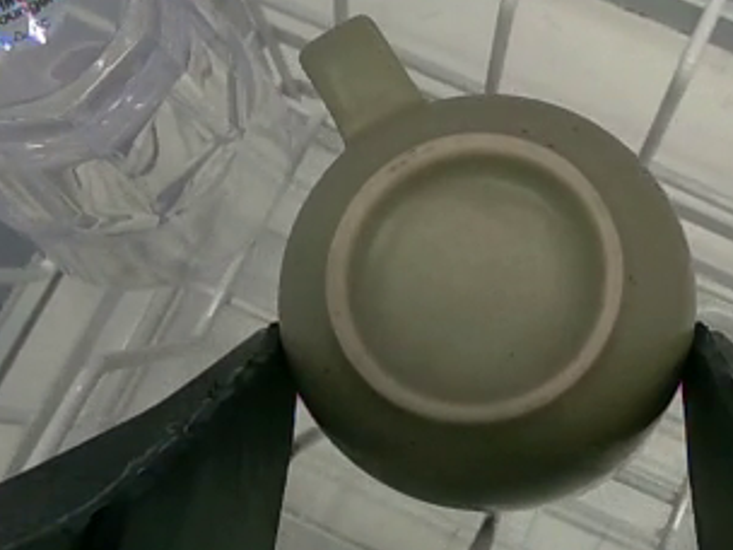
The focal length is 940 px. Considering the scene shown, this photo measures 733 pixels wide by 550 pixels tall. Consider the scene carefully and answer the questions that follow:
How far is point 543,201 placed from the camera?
13.5cm

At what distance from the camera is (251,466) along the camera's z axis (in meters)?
0.13

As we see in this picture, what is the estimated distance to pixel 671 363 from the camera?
0.440 ft

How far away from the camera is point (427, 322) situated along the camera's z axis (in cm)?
13.3

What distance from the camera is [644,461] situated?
1.346 feet

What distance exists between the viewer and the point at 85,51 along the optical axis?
6.26 inches

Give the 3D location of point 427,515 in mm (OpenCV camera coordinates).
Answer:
(28, 105, 417)

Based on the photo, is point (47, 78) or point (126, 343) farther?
point (126, 343)

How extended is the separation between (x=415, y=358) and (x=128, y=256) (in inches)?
3.34

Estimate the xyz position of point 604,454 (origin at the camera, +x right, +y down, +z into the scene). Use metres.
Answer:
(0.034, 0.026, 0.133)

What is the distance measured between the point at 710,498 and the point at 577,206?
0.147ft

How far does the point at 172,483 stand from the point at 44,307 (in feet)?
1.25

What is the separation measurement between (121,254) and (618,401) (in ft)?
0.35

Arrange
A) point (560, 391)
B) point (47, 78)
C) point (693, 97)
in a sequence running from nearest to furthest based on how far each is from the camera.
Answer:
point (560, 391) → point (47, 78) → point (693, 97)

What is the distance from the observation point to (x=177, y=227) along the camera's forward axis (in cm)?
19.2

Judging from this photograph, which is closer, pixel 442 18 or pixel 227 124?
pixel 227 124

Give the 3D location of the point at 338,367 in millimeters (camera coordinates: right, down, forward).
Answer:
(-3, 13, 137)

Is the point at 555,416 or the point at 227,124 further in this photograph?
the point at 227,124

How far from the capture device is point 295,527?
0.42 meters

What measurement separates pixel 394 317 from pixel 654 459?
1.026ft

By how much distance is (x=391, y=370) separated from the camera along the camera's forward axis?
131 mm

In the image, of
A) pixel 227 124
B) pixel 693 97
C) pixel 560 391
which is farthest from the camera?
pixel 693 97

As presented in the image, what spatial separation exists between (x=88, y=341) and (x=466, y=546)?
19.3 cm
